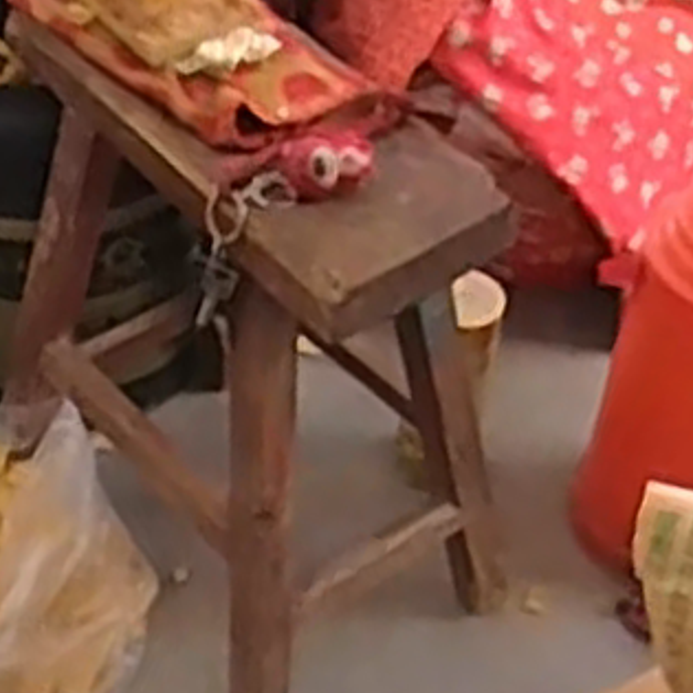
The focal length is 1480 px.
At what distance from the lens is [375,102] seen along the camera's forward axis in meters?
0.929

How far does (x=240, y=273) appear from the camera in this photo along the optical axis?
0.868m

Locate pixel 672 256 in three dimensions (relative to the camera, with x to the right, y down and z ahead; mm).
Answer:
(224, -61, 1056)

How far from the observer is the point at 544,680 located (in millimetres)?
1137

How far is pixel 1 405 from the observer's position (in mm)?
1191

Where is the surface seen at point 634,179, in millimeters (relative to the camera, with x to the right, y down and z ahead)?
(247, -142, 1321)

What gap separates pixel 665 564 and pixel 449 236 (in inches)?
8.80

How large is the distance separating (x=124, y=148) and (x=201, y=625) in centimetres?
41.4

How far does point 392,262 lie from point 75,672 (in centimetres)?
45.3

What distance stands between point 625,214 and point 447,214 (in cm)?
49.3

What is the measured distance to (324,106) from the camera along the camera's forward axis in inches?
36.40

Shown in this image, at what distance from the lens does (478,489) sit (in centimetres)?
110.2

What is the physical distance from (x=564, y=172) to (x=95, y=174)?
18.00 inches

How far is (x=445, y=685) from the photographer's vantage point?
3.742 ft

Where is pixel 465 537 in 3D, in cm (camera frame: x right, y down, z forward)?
(9.1, 14.7, 113.9)

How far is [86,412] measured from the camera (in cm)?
113.1

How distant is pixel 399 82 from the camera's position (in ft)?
4.309
